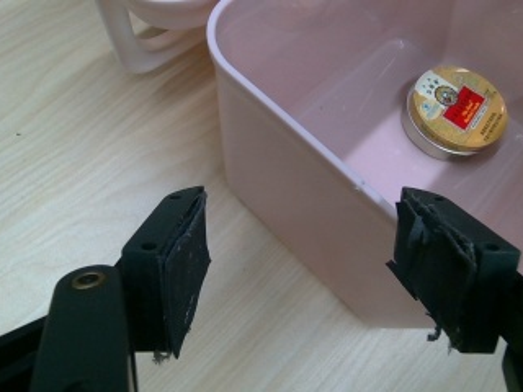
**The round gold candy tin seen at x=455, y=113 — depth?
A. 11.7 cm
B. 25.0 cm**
B

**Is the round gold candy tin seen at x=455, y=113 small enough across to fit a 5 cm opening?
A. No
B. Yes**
A

